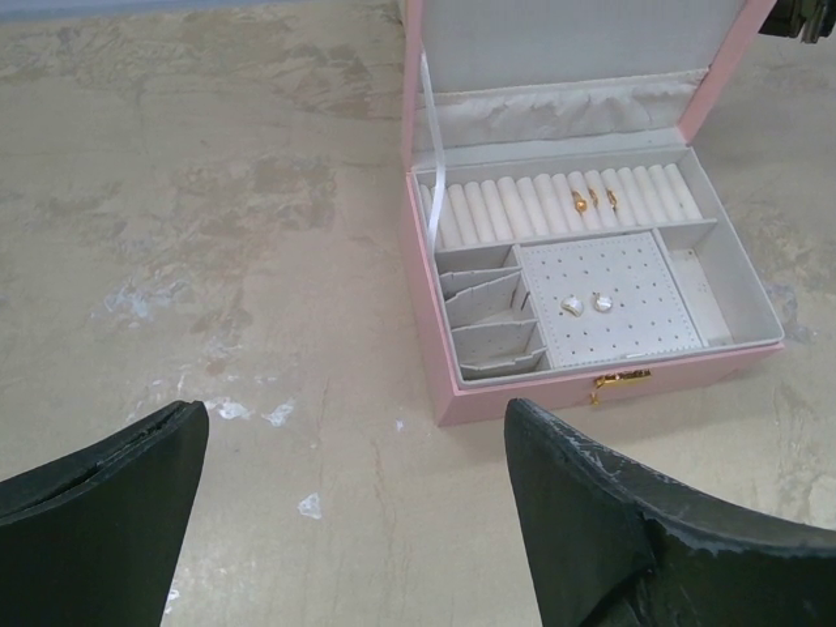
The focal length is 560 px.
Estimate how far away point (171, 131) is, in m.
0.518
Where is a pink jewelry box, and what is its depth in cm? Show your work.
Pixel: (564, 88)
Endpoints: (404, 213), (722, 205)
Apparent size = √((722 − 404)² + (213 − 205)²) = 318 px
Real size ≈ 23.4 cm
Distance from the camera = focal length × real size ÷ apparent size = 560 × 23.4 ÷ 318 = 41.2 cm
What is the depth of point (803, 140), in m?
0.557
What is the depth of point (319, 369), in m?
0.428
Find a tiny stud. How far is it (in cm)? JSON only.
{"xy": [572, 306], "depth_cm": 37.4}
